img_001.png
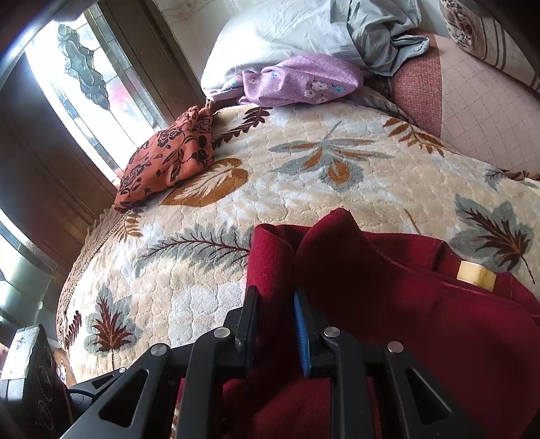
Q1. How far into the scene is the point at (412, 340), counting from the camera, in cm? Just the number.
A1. 11.4

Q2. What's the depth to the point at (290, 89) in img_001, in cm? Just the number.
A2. 27.6

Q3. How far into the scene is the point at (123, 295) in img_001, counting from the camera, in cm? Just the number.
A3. 24.2

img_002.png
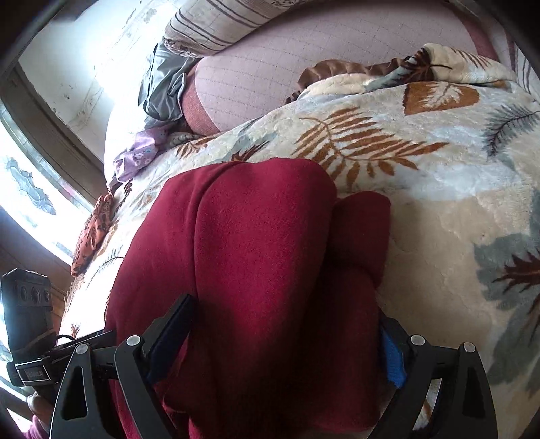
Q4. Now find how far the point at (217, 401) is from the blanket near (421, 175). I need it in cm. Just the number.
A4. 19.2

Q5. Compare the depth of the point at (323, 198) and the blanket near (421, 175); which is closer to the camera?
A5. point at (323, 198)

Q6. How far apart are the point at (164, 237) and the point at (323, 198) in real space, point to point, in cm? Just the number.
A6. 12.0

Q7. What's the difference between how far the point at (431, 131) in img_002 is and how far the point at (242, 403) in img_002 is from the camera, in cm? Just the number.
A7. 6.8

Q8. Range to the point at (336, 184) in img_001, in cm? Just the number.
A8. 23.5

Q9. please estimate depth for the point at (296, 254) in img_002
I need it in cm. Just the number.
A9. 9.0

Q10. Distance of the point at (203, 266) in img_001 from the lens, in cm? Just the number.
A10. 22.6

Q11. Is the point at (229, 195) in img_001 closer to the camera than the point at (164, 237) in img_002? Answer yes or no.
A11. No.

